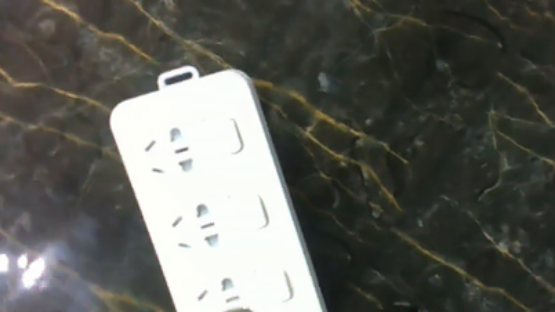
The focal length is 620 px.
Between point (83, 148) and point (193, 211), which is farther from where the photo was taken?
point (83, 148)

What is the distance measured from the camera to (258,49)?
344 millimetres

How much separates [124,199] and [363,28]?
16.4cm

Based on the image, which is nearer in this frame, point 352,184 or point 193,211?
point 193,211

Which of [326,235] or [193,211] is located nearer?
[193,211]

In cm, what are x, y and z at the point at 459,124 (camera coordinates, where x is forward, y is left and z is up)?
(34.4, -10.2, 1.7)

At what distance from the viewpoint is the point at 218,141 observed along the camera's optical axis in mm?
323

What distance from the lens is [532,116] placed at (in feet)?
1.118

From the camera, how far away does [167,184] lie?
1.076 ft

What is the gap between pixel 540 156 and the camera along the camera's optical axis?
1.128 feet

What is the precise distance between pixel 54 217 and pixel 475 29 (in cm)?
25.7

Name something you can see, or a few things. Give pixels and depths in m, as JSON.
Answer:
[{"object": "power strip", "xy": [216, 210], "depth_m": 0.329}]

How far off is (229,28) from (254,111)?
54 mm

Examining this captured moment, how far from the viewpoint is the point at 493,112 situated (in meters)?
0.342

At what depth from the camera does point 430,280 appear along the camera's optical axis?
0.358 m

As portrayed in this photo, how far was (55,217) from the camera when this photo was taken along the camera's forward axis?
14.31 inches

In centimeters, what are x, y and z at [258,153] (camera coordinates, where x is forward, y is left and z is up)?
(32.3, 1.0, 0.1)

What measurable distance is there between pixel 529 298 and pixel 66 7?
30.7cm
